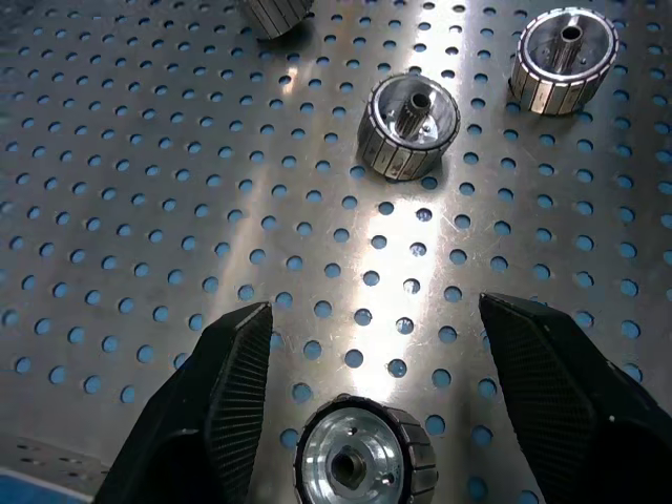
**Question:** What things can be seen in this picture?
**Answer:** Metal rollers, a perforated metal surface, black gripper fingers

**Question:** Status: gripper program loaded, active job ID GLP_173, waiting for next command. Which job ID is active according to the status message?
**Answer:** GLP_173

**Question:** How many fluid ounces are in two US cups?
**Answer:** 16 fluid ounces

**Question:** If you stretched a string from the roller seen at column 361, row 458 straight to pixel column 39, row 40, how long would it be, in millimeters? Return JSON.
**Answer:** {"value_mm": 275}

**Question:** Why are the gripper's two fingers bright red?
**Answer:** The gripper's fingers aren't red; they're black.

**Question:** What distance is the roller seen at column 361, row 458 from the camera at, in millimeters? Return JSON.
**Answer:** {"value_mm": 112}

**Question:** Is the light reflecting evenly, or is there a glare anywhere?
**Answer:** There's a bright streak of glare down the middle

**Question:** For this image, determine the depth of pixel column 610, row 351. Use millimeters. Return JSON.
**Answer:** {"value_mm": 141}

